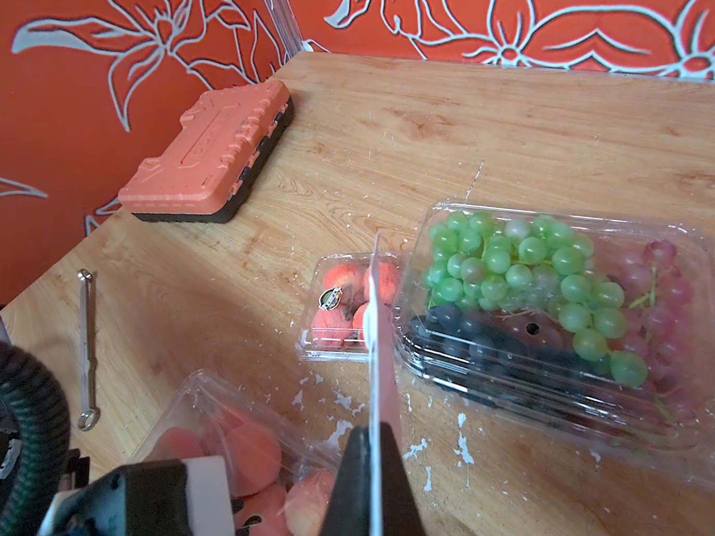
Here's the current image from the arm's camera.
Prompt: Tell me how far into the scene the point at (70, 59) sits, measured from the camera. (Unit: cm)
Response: 55.8 centimetres

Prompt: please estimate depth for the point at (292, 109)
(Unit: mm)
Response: 620 millimetres

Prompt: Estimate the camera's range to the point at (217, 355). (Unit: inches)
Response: 15.4 inches

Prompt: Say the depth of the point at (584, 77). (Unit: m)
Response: 0.449 metres

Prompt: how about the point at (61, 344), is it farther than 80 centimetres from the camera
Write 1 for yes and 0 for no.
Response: 0

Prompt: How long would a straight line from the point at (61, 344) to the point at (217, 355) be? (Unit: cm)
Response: 25.1 centimetres

